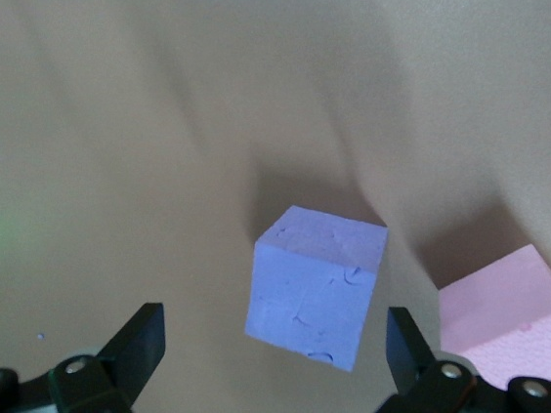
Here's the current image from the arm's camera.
The lilac block at (317,259) width? No need to be exact.
Around 6 cm
Say the depth of the lilac block at (317,259). No need to be exact.
Around 18 cm
